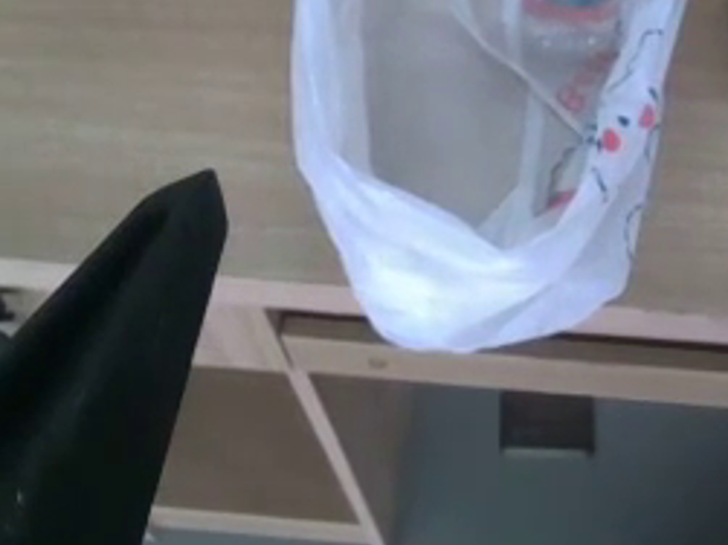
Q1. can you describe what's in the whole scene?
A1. a white, partly see-through plastic bag with a black and red printed design sits at the edge of a light wooden surface, with something clear and red showing at its far end. a dark, pointed gripper finger comes in from the left. below the edge there are wooden panels and a grey area with a small dark rectangle.

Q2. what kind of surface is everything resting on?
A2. it's a light wood-grain surface, like a desk or tabletop.

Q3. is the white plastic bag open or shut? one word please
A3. open

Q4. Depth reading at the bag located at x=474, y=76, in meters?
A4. about 0.525 metres

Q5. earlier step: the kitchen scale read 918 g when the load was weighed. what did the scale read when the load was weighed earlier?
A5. it read 918 g.

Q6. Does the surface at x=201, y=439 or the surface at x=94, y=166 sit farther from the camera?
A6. the surface at x=201, y=439

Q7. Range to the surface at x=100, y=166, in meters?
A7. about 0.525 metres

